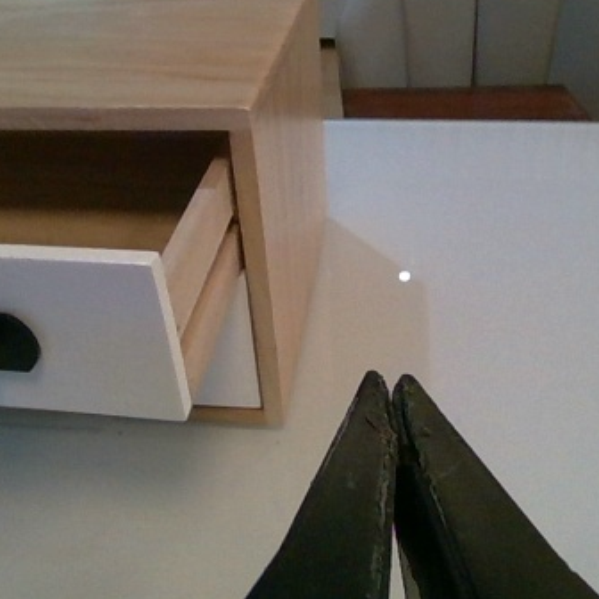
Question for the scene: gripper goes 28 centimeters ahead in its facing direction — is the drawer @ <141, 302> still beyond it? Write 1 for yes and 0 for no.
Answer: 0
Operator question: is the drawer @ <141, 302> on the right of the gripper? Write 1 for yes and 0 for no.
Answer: 0
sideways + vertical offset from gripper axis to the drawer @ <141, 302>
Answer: 7.5 centimeters to the left, 7.6 centimeters down
